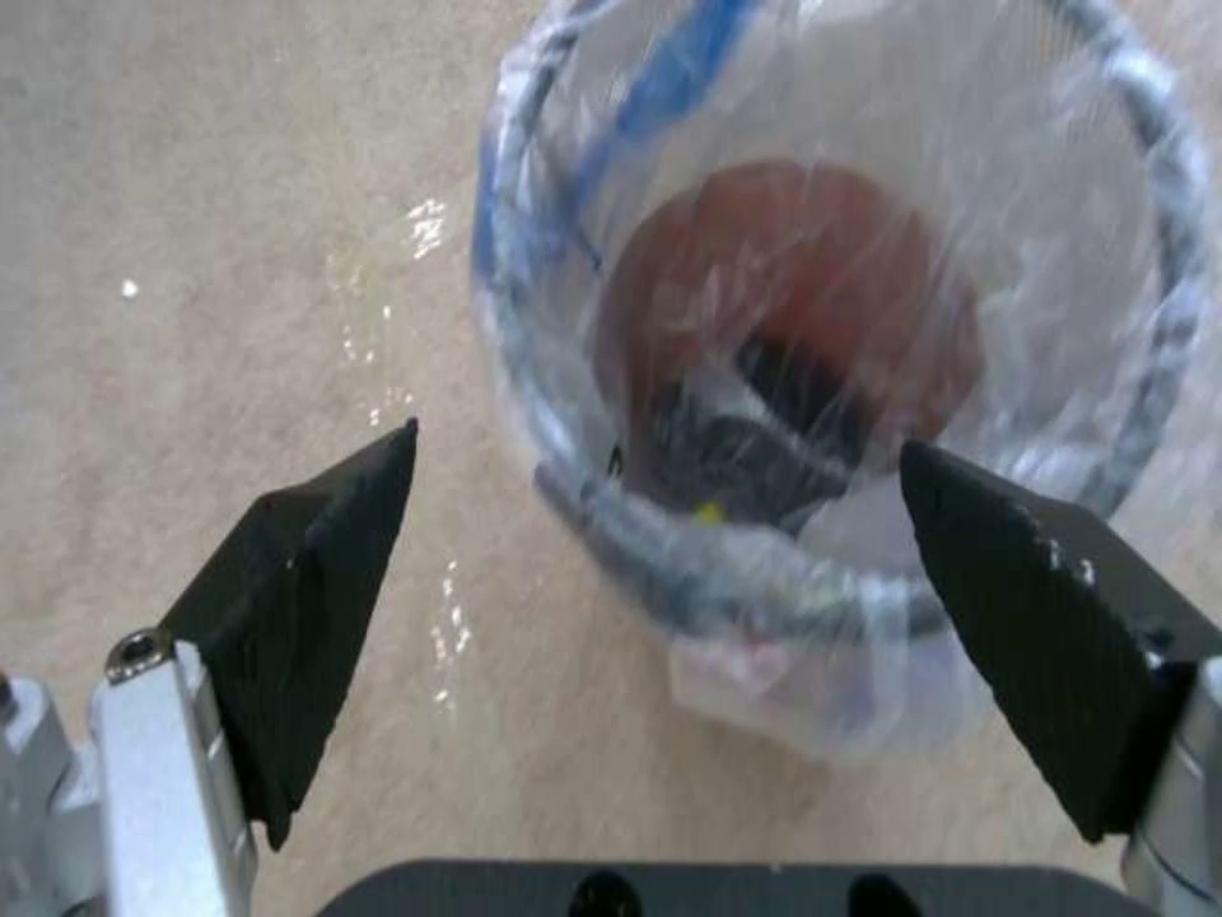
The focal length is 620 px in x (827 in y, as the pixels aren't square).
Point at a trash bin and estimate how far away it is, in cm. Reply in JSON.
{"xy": [791, 237], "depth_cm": 35.0}
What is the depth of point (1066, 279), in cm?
21.3
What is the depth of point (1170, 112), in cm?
18.8
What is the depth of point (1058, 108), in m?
0.22
